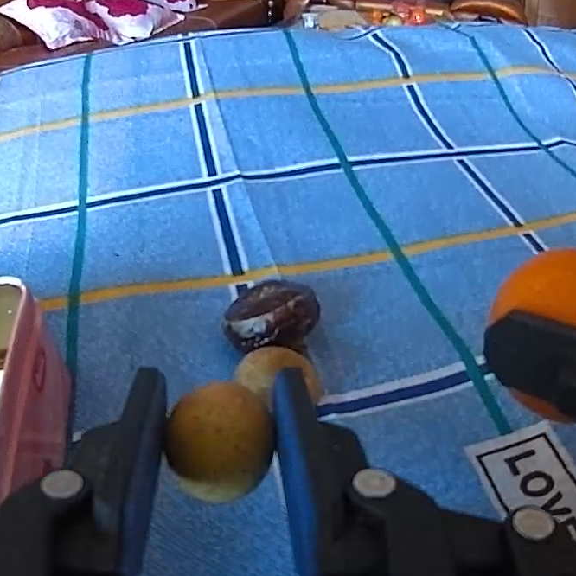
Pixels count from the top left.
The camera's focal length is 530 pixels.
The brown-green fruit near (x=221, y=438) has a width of 24 millimetres.
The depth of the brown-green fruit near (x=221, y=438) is 105 millimetres.
